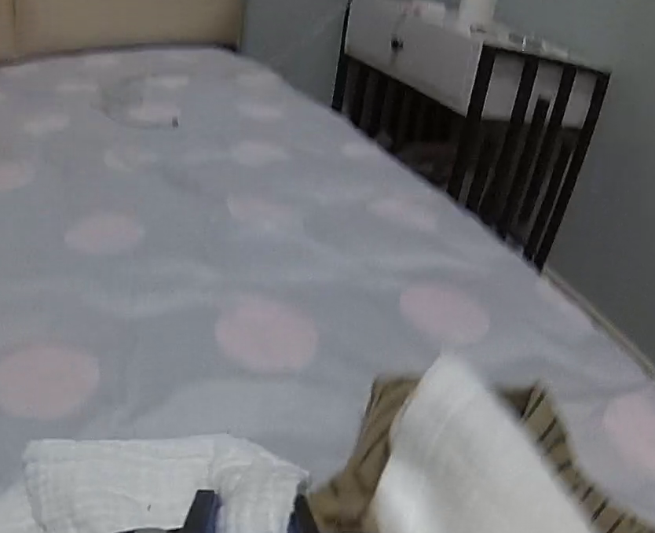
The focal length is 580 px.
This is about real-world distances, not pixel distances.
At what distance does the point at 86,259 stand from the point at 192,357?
0.459ft

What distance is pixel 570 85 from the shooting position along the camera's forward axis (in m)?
1.06

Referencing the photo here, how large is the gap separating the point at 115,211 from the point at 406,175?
0.33 metres

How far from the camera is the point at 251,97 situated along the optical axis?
0.83 m

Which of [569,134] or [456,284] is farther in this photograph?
[569,134]

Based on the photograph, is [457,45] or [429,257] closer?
[429,257]

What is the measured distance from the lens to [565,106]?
107.9 cm

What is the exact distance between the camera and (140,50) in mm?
1029

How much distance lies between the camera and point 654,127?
40.71 inches

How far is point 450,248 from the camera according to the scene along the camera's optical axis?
53.2 cm

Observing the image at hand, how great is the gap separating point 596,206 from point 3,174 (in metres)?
1.11

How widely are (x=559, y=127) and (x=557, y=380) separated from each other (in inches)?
33.44

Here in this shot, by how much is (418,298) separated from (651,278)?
86.0 cm

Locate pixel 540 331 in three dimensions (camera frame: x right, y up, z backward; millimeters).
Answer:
(171, -46, -446)

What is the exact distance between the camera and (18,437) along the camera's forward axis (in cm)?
27.7

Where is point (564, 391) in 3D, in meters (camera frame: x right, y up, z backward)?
(0.171, -0.083, -0.389)

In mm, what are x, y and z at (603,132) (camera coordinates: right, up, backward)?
(593, 306, -1143)

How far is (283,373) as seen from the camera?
35.5 centimetres

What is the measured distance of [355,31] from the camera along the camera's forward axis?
4.121 feet

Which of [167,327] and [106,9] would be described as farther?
[106,9]

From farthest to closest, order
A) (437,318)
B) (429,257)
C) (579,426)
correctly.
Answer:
(429,257) > (437,318) > (579,426)

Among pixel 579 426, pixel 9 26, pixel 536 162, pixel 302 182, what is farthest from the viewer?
pixel 536 162

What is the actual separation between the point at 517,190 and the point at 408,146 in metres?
0.24
